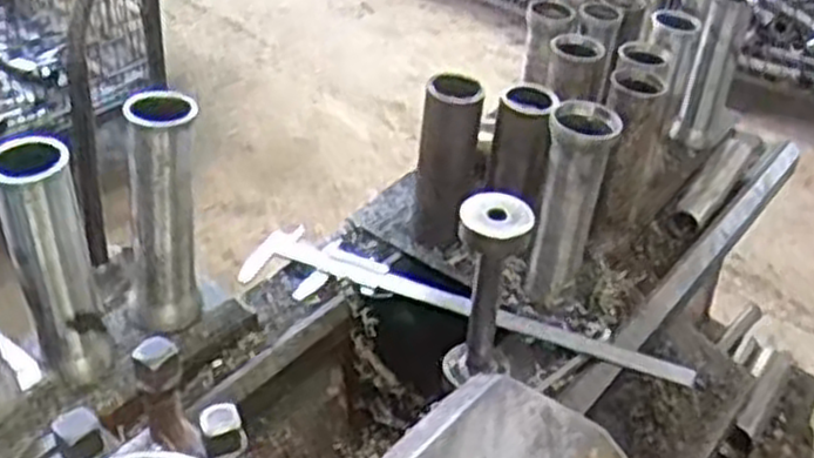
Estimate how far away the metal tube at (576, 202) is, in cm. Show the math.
Opposite edges: (593, 101), (532, 301)
Real size ≈ 18.3 cm
Apparent size = √((593 - 532)² + (301 - 101)²) = 209 px
Focal length ≈ 940 px
Depth = focal length × real size / apparent size = 940 × 18.3 / 209 = 82.3 cm
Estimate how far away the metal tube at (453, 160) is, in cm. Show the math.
Opposite edges: (457, 73), (436, 247)
Real size ≈ 16.3 cm
Apparent size = √((457 - 436)² + (247 - 73)²) = 175 px
Depth = focal length × real size / apparent size = 940 × 16.3 / 175 = 87.6 cm
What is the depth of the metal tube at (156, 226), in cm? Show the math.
Opposite edges: (161, 89), (166, 334)
Real size ≈ 19.1 cm
Apparent size = √((166 - 161)² + (334 - 89)²) = 245 px
Depth = focal length × real size / apparent size = 940 × 19.1 / 245 = 73.3 cm
